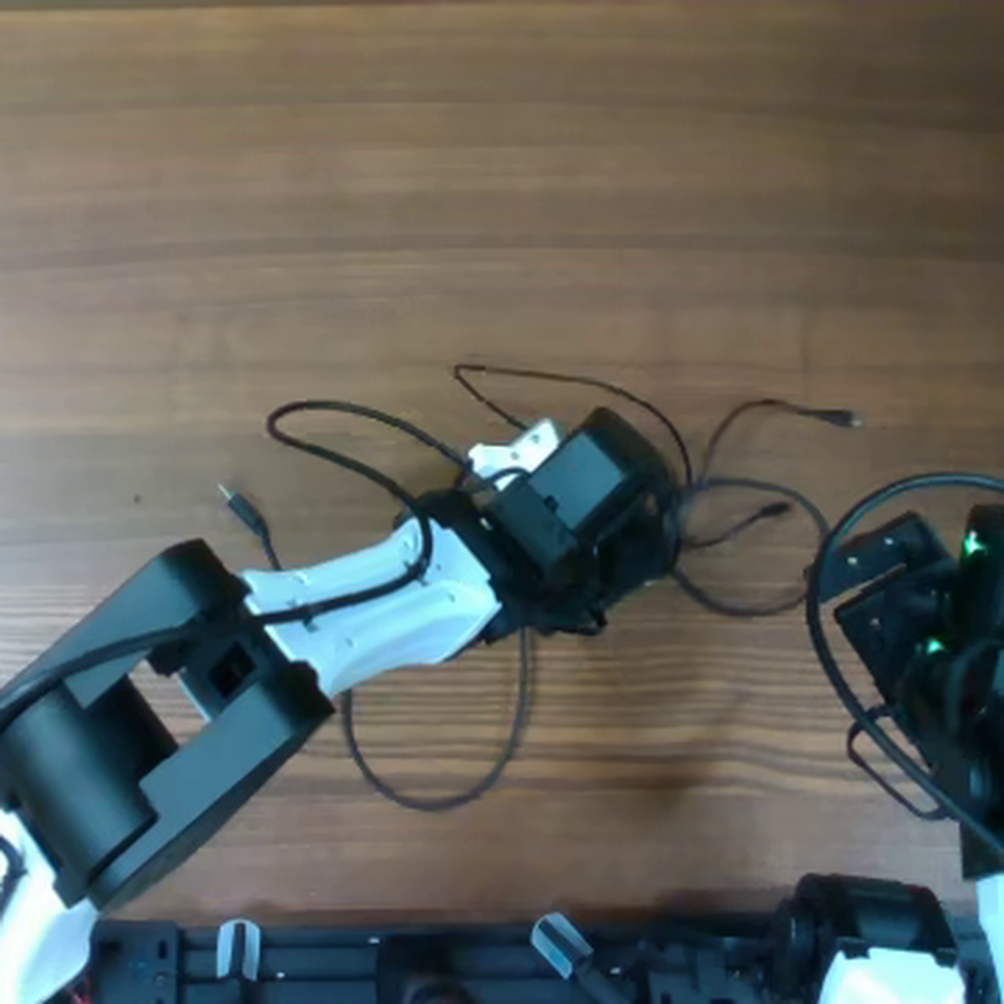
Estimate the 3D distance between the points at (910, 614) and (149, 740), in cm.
40.8
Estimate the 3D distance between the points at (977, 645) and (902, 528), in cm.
12.2
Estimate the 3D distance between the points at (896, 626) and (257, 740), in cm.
37.9
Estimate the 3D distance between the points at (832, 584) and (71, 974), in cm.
46.3
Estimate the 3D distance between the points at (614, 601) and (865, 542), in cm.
17.1
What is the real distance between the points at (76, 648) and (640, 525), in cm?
41.9
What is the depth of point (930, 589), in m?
0.66
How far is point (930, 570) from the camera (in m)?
0.66
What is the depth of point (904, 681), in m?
0.63
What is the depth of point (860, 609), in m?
0.67
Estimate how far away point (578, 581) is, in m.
0.76
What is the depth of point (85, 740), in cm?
48.8
